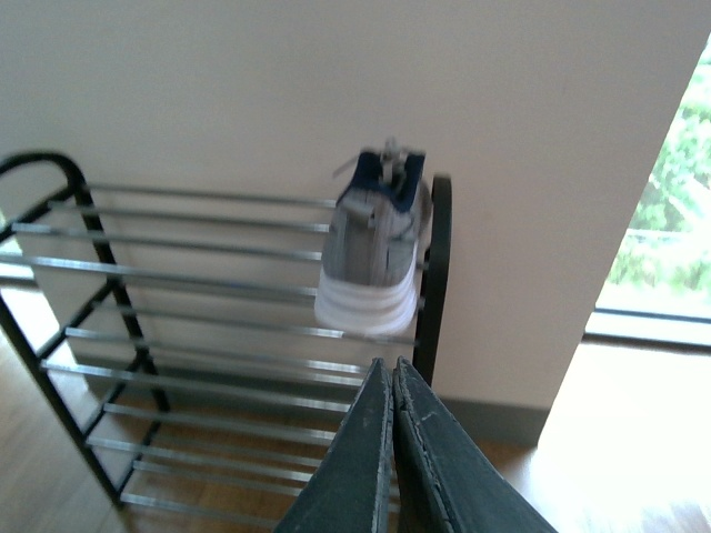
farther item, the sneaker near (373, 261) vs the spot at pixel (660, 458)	The spot at pixel (660, 458).
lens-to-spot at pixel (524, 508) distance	0.060m.
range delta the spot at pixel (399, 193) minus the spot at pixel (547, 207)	-0.195m.
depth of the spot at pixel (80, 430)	0.645m.
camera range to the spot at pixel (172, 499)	0.748m.
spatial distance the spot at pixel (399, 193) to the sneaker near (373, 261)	0.056m.
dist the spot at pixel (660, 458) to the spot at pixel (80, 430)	1.003m.
